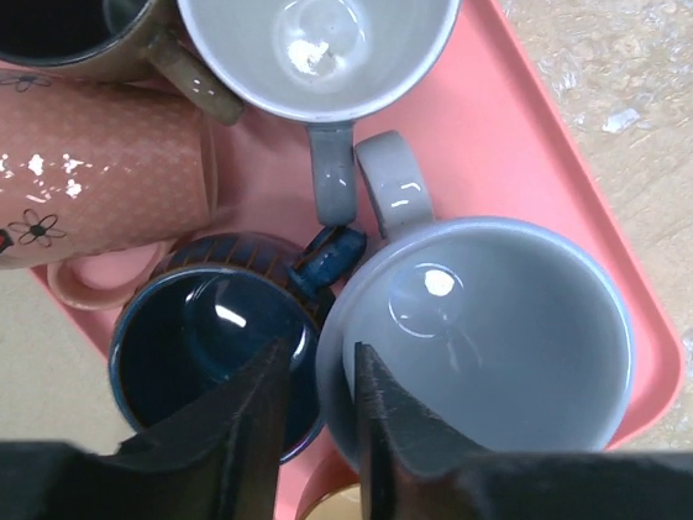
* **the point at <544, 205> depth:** 8 inches
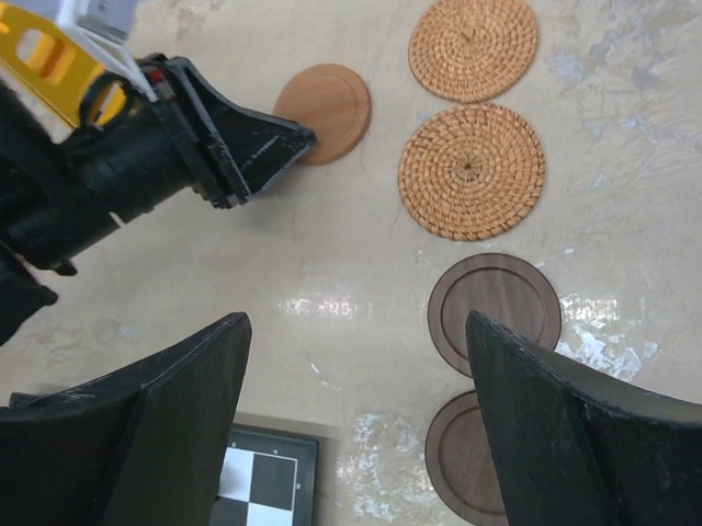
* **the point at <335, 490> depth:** 13 inches
